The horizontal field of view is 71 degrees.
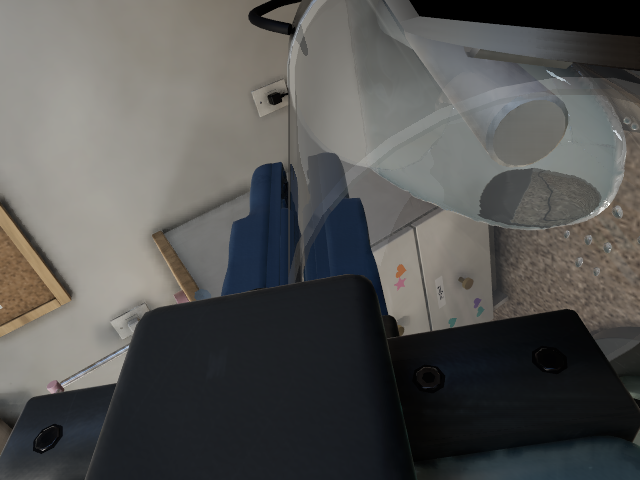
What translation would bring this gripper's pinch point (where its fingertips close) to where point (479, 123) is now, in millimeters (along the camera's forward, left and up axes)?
(-55, -42, 10)

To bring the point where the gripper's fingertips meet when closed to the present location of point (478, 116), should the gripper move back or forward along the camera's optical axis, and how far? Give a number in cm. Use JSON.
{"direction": "back", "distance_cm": 5.4}

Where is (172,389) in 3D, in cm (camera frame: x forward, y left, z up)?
(4.8, 1.6, -1.6)

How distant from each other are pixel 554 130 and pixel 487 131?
0.01m

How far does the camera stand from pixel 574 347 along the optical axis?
6.7 cm

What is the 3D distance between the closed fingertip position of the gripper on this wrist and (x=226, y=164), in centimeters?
110.0

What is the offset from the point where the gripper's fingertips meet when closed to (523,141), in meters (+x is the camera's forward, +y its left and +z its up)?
(-0.058, -0.051, 0.005)

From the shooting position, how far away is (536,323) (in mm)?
71

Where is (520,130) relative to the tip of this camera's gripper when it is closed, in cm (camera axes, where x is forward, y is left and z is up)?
(-6.0, -4.9, 0.7)

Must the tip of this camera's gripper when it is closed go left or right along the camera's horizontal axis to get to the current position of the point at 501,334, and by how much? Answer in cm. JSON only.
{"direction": "right", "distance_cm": 3.4}

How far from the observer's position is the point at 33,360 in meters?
1.14

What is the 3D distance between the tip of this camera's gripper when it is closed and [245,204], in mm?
1062

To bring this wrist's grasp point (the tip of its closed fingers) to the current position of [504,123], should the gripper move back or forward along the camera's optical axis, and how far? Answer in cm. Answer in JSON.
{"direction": "back", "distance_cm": 6.1}

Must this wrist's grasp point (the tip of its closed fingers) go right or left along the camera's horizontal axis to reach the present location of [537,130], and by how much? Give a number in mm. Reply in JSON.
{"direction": "right", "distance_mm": 53}

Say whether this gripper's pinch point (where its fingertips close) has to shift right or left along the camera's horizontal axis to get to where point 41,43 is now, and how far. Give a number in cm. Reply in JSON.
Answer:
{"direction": "left", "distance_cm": 56.2}

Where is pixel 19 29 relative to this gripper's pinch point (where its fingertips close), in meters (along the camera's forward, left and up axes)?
(0.733, 0.590, 0.401)

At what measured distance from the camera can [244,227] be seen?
4.82 inches

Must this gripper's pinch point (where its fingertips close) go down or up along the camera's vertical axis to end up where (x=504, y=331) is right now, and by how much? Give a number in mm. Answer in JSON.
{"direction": "down", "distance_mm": 31}
